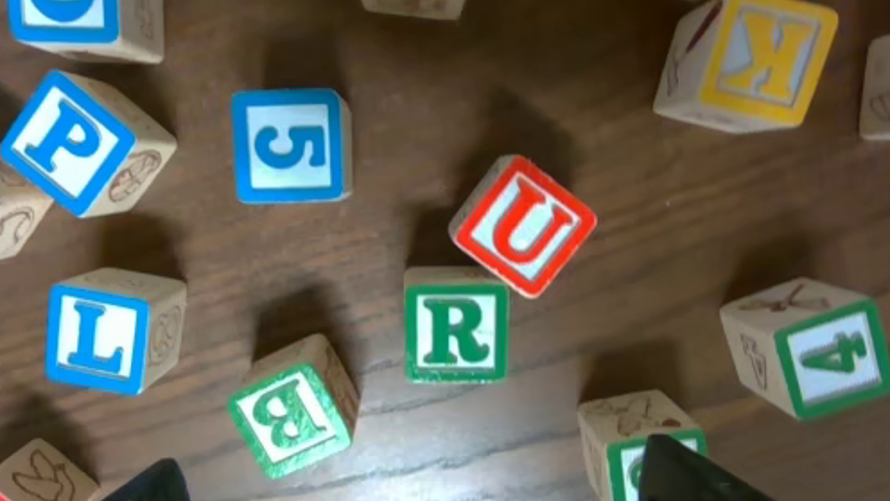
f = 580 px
To slide the yellow block at 776,29 away from the centre of the photo, which side of it should I push, left or right? Answer: left
If you cut the picture in two and binned the half without the yellow block at 776,29, which half, left or right, did you bin? Answer: left
